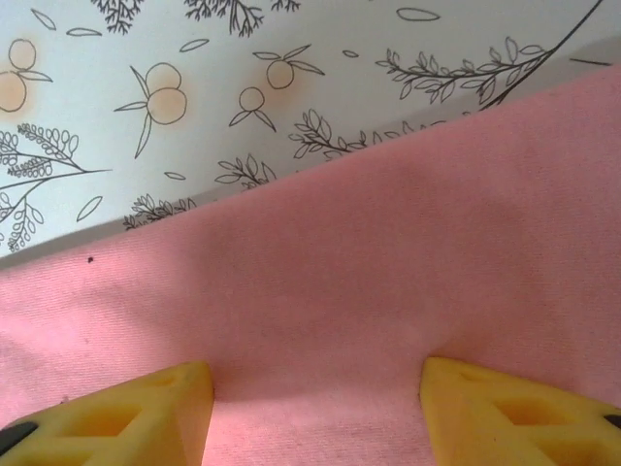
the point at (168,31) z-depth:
9.2 cm.
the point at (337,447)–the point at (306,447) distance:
0.8 cm.
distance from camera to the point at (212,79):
9.3 cm.
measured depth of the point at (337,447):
9.7 cm.
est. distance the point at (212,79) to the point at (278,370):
7.4 cm.
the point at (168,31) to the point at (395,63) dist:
5.6 cm.
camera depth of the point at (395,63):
8.5 cm.
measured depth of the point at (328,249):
9.0 cm.
